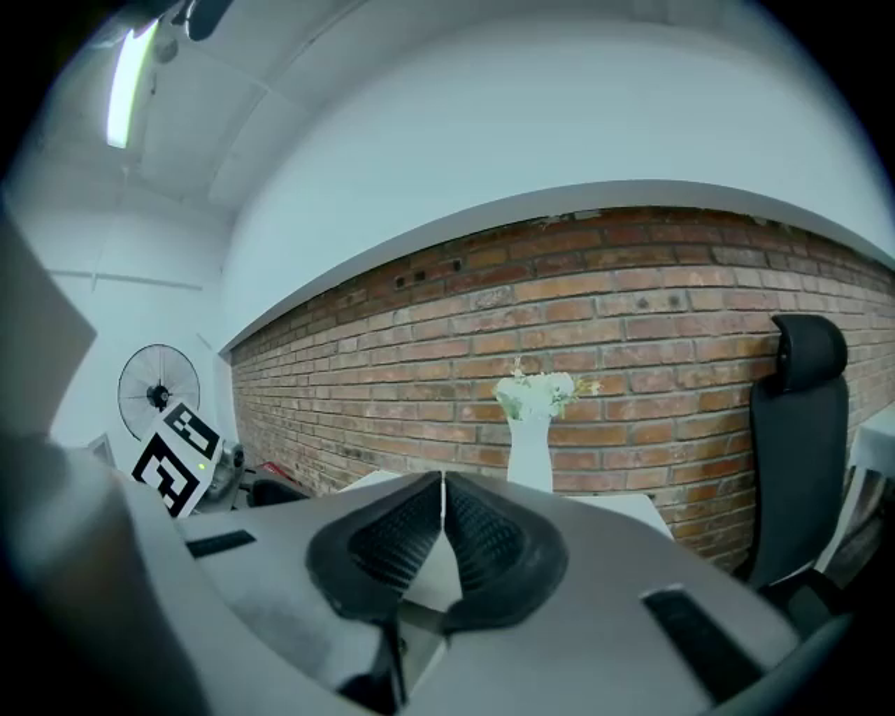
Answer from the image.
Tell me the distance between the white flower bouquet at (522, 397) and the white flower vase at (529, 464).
0.129 m.
